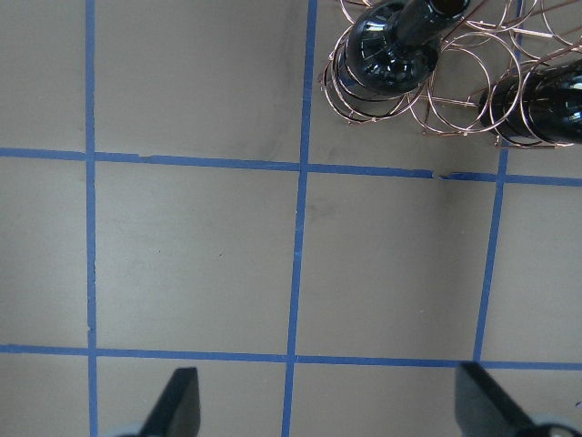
Input: Distance and direction, both horizontal and vertical, from the gripper's aim to the bottle at (552, 93)? I need it in centimetres.
Output: 20.4 right, 14.5 up
Input: How far does the hand have to reach forward to get level with the bottle at (552, 93)? I need it in centimetres. Leave out the unit.
Output: 20.3
